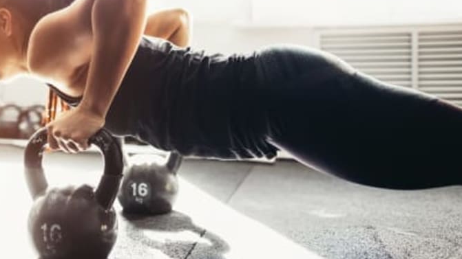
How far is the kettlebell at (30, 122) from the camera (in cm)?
332.0
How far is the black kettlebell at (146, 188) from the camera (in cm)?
139.9
